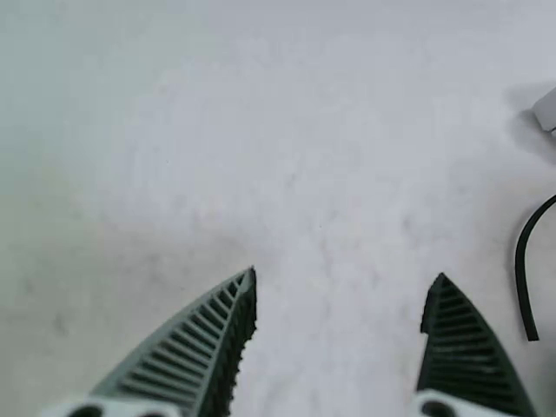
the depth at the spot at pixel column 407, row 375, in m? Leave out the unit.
0.190

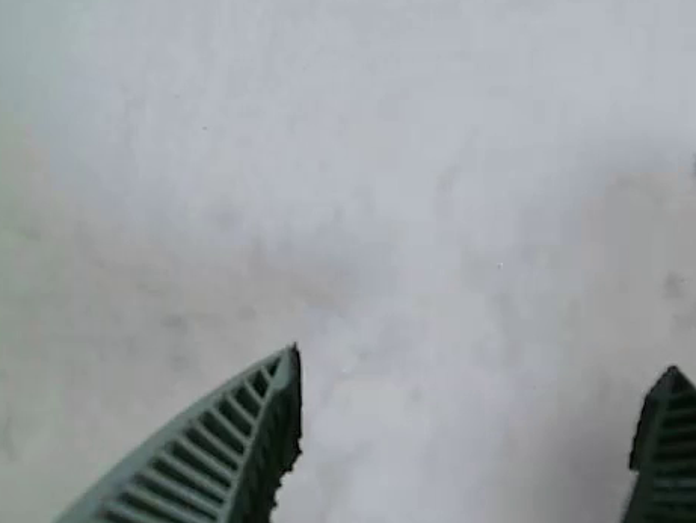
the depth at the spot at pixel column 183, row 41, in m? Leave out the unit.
0.206

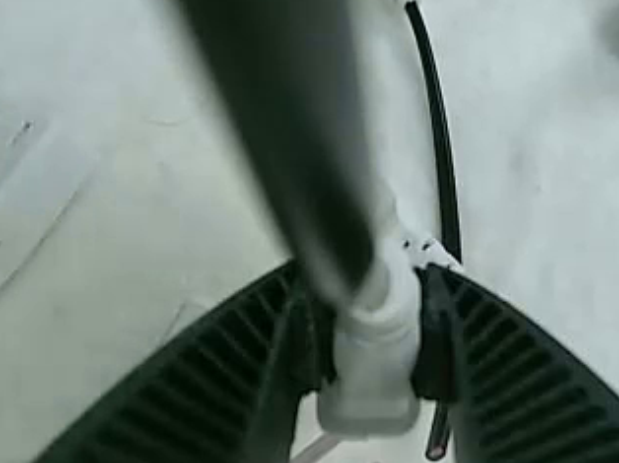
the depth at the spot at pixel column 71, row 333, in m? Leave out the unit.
0.225

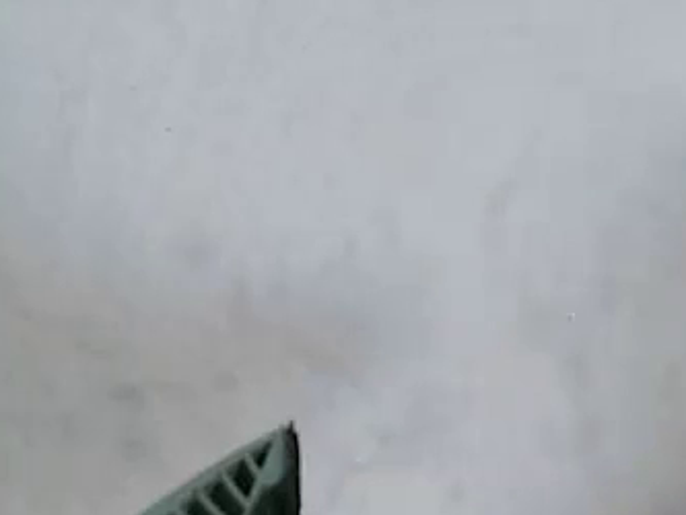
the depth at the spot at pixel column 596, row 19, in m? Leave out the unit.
0.210

